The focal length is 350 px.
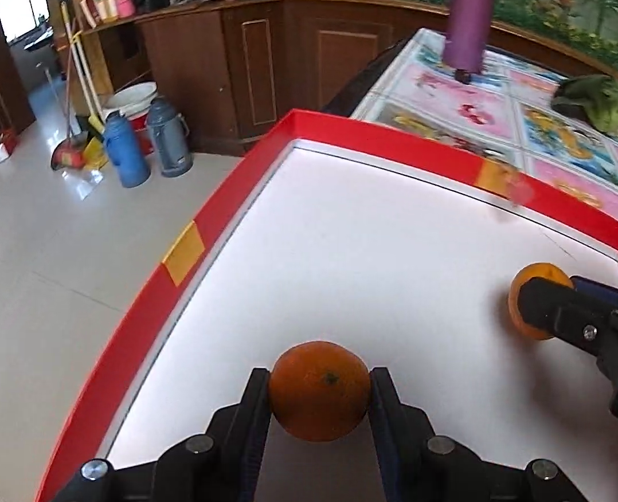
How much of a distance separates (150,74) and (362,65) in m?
1.204

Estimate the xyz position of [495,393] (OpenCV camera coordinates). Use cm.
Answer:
(7.9, 5.9, 12.5)

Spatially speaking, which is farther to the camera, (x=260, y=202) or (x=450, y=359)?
(x=260, y=202)

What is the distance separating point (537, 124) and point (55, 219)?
1.835m

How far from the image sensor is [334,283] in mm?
161

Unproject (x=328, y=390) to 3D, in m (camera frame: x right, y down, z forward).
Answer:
(0.006, 0.040, 0.097)

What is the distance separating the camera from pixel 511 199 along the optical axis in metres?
0.203

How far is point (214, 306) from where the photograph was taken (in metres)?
0.152

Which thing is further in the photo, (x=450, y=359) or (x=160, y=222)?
(x=160, y=222)

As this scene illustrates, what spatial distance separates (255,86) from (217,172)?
0.413 meters

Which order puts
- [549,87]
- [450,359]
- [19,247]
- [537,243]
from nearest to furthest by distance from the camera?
[450,359] < [537,243] < [549,87] < [19,247]

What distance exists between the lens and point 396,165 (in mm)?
221

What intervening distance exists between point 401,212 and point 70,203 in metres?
1.798

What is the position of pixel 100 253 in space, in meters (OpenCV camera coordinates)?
(-0.827, -0.012, 1.228)

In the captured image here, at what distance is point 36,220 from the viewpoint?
140.4 centimetres

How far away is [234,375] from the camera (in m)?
0.131

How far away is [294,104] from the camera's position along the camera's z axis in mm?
1464

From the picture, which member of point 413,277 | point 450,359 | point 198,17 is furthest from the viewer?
point 198,17

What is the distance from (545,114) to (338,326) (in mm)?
399

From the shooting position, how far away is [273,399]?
4.02 inches

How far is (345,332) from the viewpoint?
0.145 metres

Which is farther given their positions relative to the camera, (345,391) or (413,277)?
(413,277)

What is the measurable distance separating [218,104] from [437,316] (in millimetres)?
1473
